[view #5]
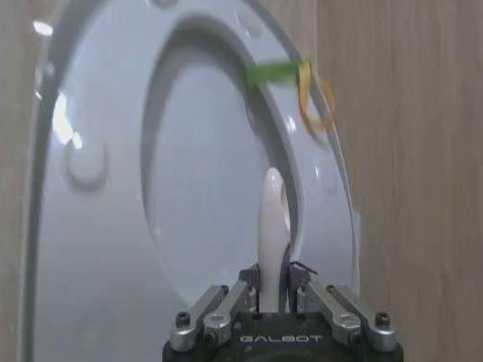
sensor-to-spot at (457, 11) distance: 573 millimetres
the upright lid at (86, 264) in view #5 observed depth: 266 millimetres
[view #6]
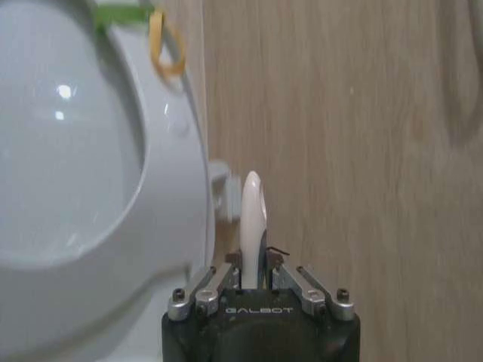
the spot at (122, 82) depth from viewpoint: 357 millimetres
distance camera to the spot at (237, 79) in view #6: 747 millimetres
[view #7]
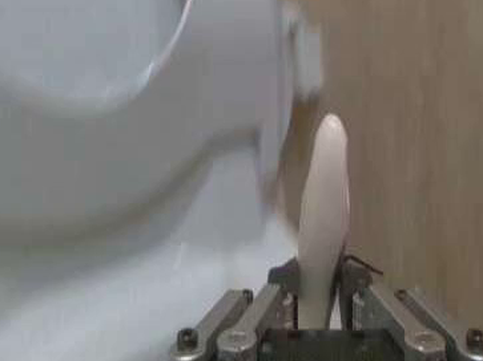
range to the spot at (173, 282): 365 millimetres
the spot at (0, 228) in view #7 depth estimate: 298 millimetres
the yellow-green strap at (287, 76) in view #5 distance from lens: 452 millimetres
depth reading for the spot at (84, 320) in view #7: 340 millimetres
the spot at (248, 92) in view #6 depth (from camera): 715 millimetres
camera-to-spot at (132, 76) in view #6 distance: 339 millimetres
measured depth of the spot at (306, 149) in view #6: 573 millimetres
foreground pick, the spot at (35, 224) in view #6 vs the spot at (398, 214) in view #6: the spot at (35, 224) in view #6
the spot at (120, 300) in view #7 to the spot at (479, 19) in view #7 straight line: 494 millimetres
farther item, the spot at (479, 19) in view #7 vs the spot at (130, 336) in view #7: the spot at (479, 19) in view #7
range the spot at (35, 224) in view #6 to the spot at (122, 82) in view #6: 178 millimetres
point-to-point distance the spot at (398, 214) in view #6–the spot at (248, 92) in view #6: 453 millimetres
